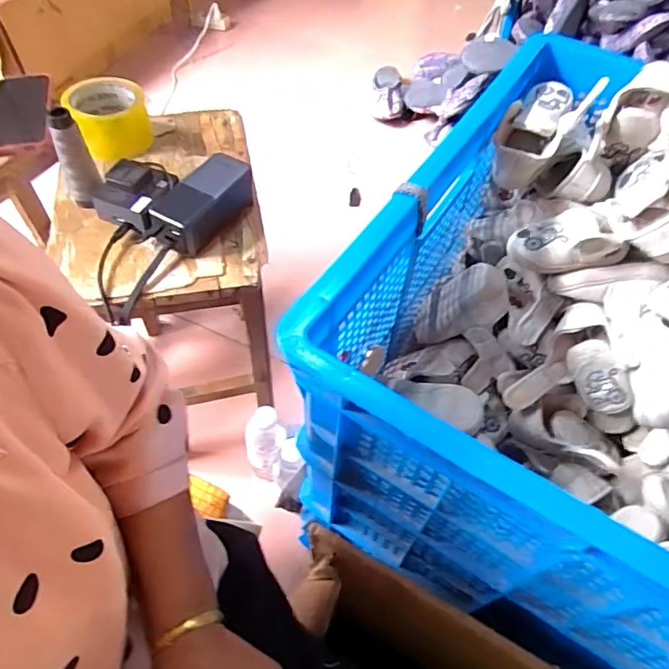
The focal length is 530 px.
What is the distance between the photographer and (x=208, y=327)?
1.095 metres

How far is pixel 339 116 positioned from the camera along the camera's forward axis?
157.1cm

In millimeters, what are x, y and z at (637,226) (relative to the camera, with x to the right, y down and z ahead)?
(364, -129, 637)

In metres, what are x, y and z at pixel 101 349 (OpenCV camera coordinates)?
(-0.129, 0.008, 0.293)

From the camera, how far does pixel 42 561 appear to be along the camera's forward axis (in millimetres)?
259

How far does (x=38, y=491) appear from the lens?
230 millimetres

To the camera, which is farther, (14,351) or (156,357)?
(156,357)

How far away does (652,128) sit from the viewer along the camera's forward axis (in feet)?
2.182

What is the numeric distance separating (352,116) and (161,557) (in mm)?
1423

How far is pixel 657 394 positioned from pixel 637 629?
0.954ft

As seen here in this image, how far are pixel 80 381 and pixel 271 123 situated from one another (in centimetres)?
155.2

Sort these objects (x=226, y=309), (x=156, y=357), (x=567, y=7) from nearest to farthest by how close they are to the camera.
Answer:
(x=156, y=357) < (x=226, y=309) < (x=567, y=7)

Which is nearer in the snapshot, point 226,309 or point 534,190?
point 534,190

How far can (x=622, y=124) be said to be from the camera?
26.73 inches

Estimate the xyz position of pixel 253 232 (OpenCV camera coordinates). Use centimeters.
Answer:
(-9.6, -12.0, 62.5)

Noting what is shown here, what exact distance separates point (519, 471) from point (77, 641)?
0.293 metres

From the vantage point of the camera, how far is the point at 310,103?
1642 mm

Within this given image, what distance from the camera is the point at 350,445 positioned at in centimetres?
49.8

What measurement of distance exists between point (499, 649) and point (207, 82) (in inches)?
66.86

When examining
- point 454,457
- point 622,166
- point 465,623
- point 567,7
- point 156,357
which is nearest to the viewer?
point 454,457

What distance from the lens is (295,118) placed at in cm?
162.8

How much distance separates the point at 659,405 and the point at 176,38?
6.016 ft

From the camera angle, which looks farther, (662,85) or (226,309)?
(226,309)
